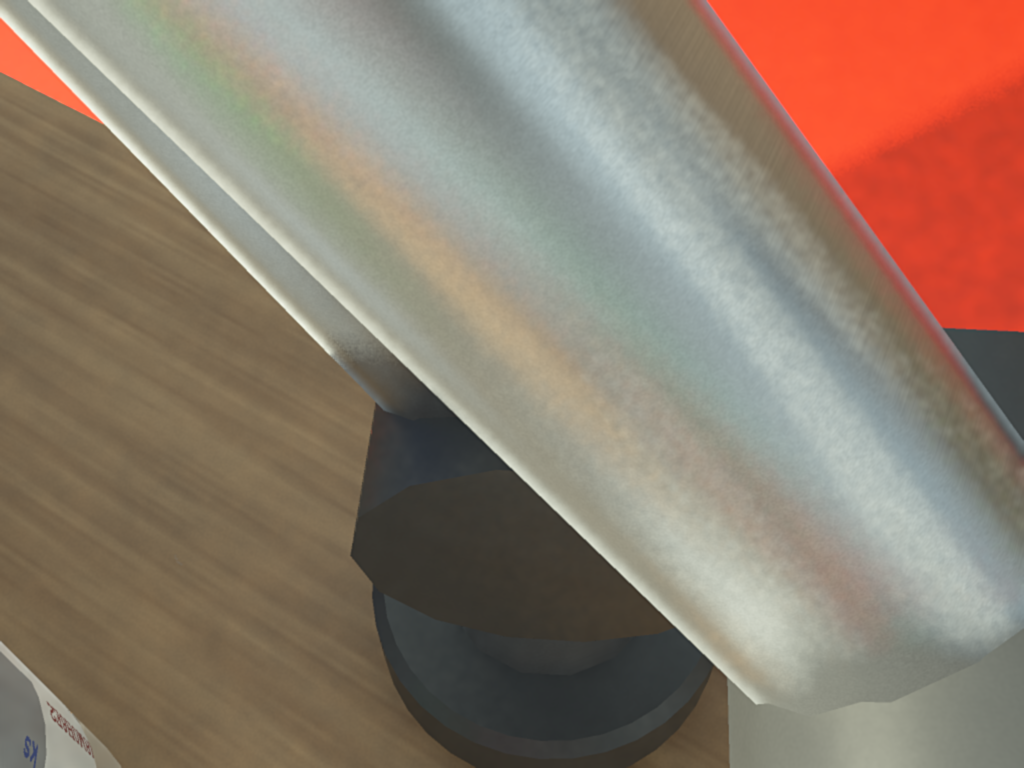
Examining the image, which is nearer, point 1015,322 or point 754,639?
point 754,639

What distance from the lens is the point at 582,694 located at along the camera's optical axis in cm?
34.8

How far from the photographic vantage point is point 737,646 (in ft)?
0.608

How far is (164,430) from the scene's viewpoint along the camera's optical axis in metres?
0.441

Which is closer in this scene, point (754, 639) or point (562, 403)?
point (562, 403)

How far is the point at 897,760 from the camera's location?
7.08 inches

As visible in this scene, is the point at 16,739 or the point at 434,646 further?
the point at 434,646

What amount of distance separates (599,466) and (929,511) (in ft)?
0.163

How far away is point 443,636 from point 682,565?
197mm

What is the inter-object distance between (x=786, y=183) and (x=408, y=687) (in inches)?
9.43

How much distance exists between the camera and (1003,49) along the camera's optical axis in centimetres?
162.7

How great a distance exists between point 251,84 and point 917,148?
1.523 meters

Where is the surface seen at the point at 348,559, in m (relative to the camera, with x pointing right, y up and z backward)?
(-0.057, -0.061, -0.411)

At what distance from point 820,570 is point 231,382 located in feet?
1.055

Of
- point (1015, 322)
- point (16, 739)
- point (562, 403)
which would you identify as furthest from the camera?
point (1015, 322)

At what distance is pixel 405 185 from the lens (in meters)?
0.136

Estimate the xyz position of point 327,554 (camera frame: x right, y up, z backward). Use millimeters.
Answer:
(-64, -59, -412)

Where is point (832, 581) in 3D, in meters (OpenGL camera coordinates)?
(0.046, -0.029, -0.171)

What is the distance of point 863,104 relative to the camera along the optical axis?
1571mm

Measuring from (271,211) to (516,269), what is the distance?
1.28 inches

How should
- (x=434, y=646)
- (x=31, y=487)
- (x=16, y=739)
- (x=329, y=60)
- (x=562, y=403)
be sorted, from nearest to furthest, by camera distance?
(x=329, y=60) < (x=562, y=403) < (x=16, y=739) < (x=434, y=646) < (x=31, y=487)

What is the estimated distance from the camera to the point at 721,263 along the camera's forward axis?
0.487 ft

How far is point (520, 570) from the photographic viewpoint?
0.847ft
